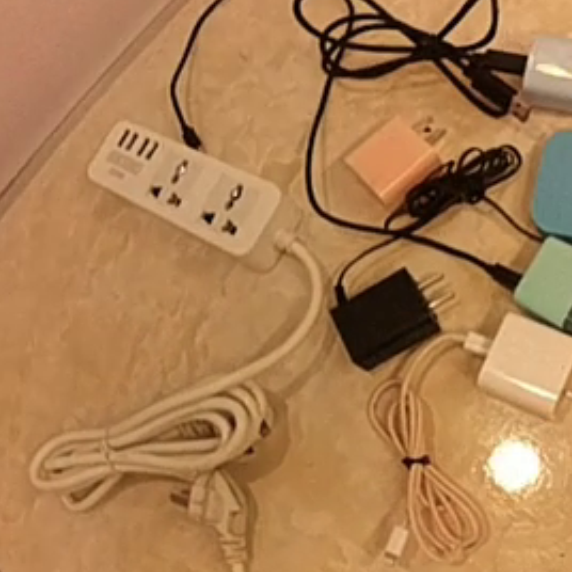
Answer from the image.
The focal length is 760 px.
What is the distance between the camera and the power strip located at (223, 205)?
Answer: 45.1 cm
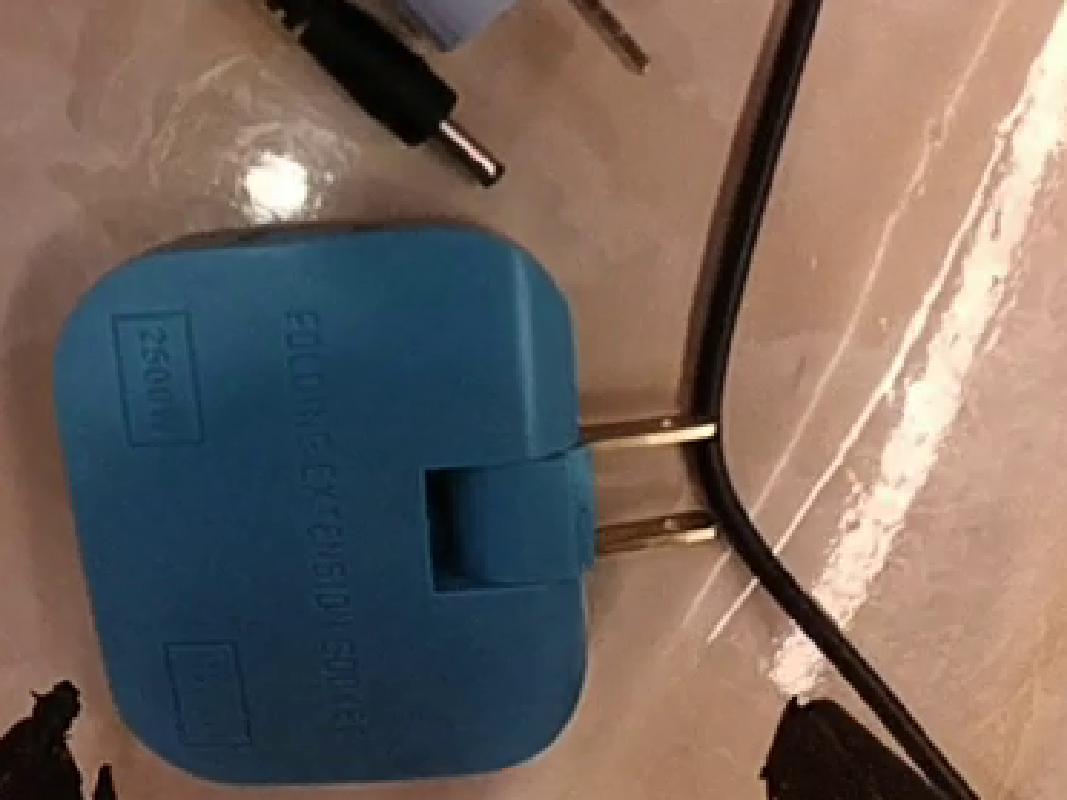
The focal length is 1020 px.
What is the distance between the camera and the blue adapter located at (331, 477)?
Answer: 10.5 cm
